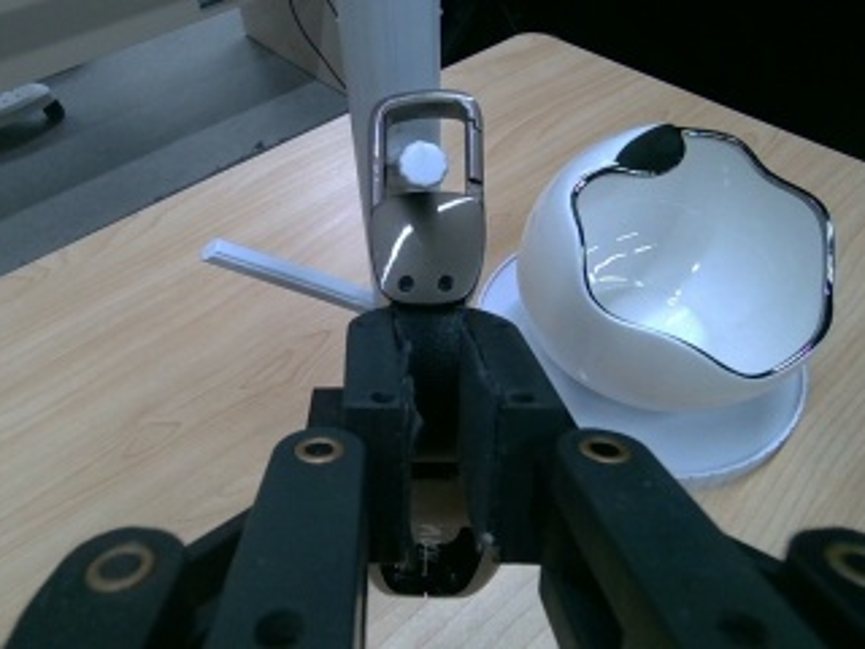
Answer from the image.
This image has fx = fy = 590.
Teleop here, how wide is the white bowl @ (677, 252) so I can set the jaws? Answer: Approx. 13.4 cm
